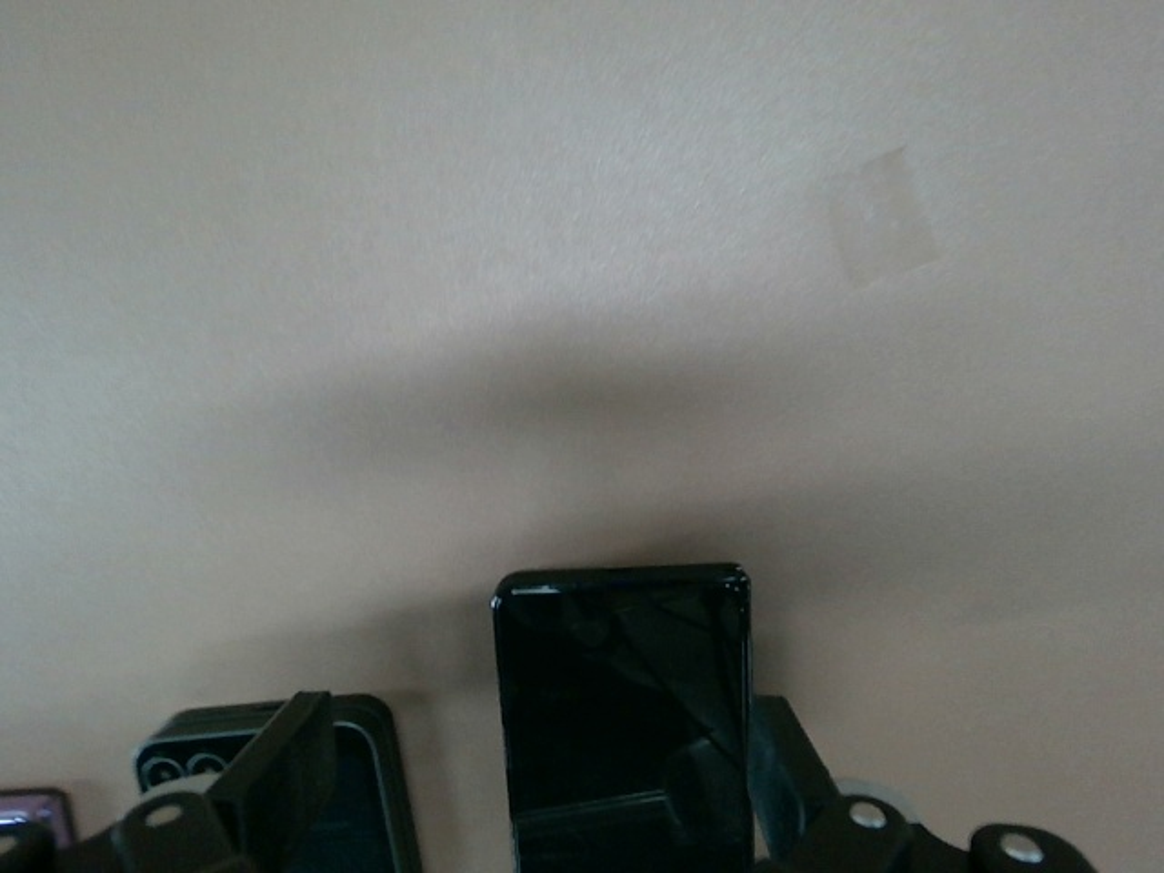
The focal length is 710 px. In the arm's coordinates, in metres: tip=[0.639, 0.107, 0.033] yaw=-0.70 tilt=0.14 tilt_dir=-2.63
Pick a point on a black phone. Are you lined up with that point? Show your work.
Black phone: pixel (622, 717)
Going straight down, the gripper lands at: (551, 669)
Error right in the picture: about 0.019 m
Error up in the picture: about -0.013 m
Picture right, in the arm's axes = (cos(yaw), sin(yaw)) = (cos(-0.70), sin(-0.70)) = (0.765, -0.644)
Picture up, in the arm's axes = (-sin(yaw), cos(yaw)) = (0.644, 0.765)
Move = error right * picture right + error up * picture up = 0.019 * (0.765, -0.644) + (-0.013) * (0.644, 0.765) = (0.006, -0.022) m
New position = tip + move = (0.639, 0.107) + (0.006, -0.022) = (0.645, 0.085) m
Distance to move = sqrt(0.006^2 + (-0.022)^2) = 0.023 m
Lined up (within 0.02 m)? 0.023 >= 0.02, so no
